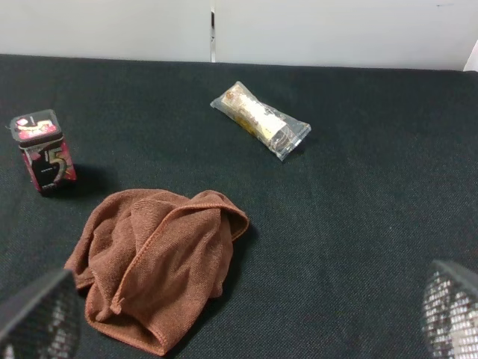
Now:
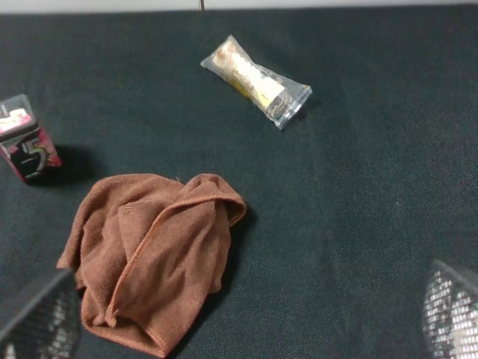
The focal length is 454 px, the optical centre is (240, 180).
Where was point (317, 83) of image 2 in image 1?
[315, 125]
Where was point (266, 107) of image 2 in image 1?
[269, 139]
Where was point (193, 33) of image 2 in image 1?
[205, 80]
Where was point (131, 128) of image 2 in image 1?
[143, 153]
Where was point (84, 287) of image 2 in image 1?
[89, 285]
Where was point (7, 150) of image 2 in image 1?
[30, 156]
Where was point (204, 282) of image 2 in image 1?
[206, 283]
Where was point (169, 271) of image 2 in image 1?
[174, 267]
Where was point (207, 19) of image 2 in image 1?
[217, 70]
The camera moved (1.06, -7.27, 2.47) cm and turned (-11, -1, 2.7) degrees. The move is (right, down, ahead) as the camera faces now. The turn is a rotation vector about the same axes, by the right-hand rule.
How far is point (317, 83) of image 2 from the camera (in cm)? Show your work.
Same point in image 1: (315, 125)
Lens distortion: small
Without the rotation = (315, 125) rotated by (11, 1, -2.7) degrees = (322, 29)
Parallax in y = 29 − 83 = -54 px
Pixels from centre = 29 − 180 = -151 px
Depth = (focal length × move down − pixels from centre × move ahead) / parallax = (454 × (-7.27) − (-151) × 2.47) / (-54) = (-3300.58 − (-372.97)) / (-54) = -2927.61 / (-54) = 54.2 cm
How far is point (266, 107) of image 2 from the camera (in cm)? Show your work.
Same point in image 1: (269, 139)
Lens distortion: small
Without the rotation = (269, 139) rotated by (11, 1, -2.7) degrees = (274, 47)
Parallax in y = 47 − 107 = -60 px
Pixels from centre = 47 − 180 = -133 px
Depth = (focal length × move down − pixels from centre × move ahead) / parallax = (454 × (-7.27) − (-133) × 2.47) / (-60) = (-3300.58 − (-328.51)) / (-60) = -2972.07 / (-60) = 49.5 cm
